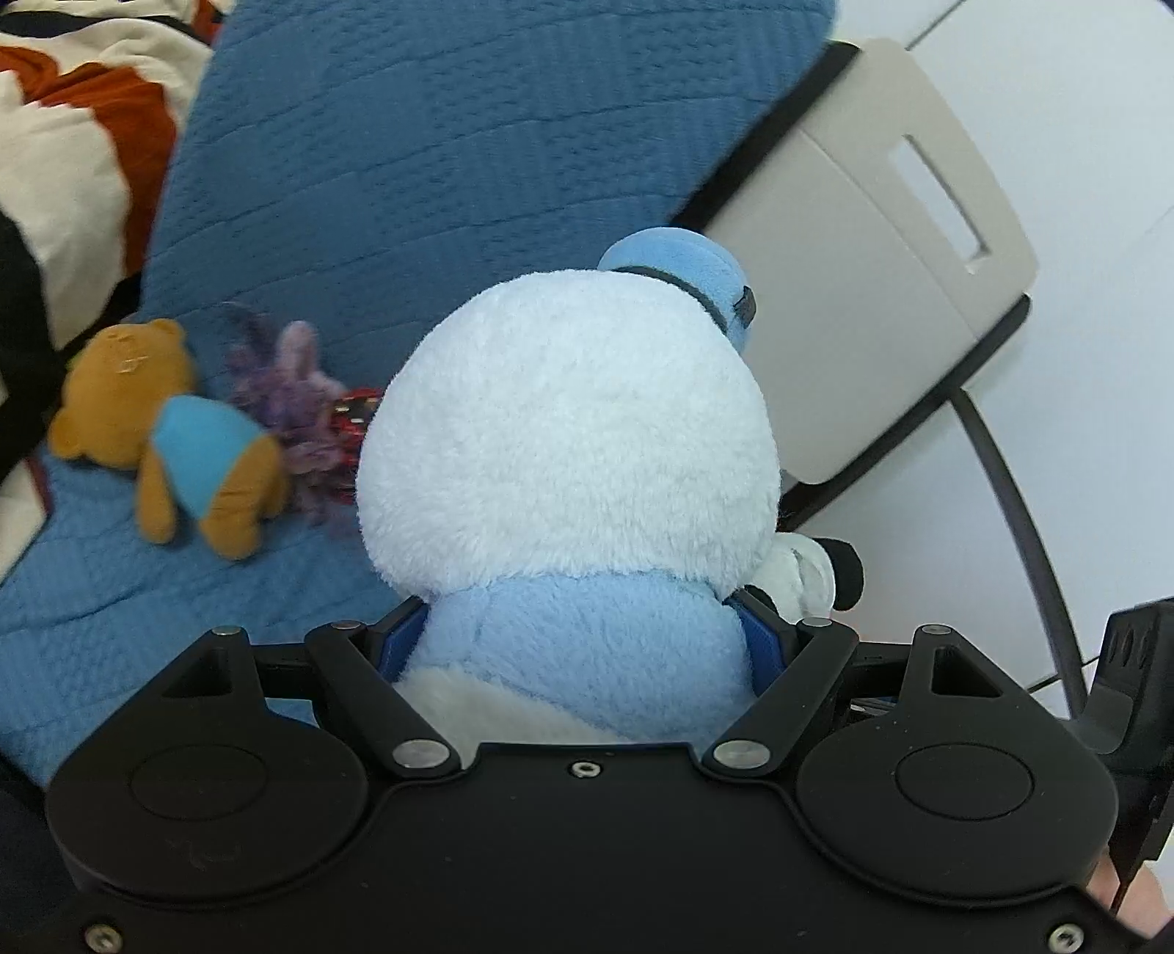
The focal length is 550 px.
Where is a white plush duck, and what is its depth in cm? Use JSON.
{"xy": [566, 425], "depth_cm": 11.2}
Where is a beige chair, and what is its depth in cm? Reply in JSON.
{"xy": [880, 241], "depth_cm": 34.9}
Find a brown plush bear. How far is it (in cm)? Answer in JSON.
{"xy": [161, 432], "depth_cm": 30.2}
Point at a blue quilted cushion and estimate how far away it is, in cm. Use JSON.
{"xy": [440, 161], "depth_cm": 31.6}
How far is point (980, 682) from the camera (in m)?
0.068
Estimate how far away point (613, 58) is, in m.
0.268
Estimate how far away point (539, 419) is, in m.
0.112
